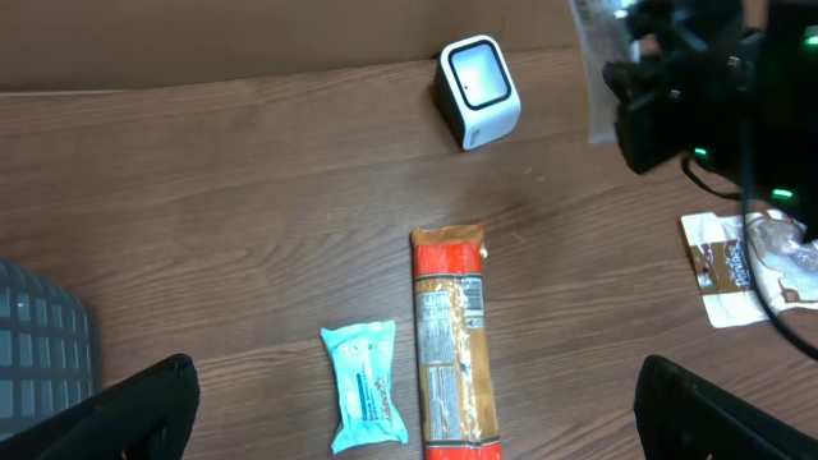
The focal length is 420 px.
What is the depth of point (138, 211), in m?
0.515
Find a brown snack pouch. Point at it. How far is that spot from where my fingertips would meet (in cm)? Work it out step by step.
Where the fingertips would meet: pixel (406, 378), depth ~ 9.5 cm
Brown snack pouch: pixel (462, 435), depth ~ 43.4 cm
Ahead = object depth - fingertip depth = 43.4 - 9.5 = 33.9 cm
Right of the fingertips ~ 5.4 cm
Down from the fingertips ~ 18.1 cm
Distance = sqrt(ahead**2 + right**2 + down**2) = sqrt(33.9**2 + 5.4**2 + 18.1**2) = 38.8 cm
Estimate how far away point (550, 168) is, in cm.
60.3
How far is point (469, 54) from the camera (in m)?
0.543
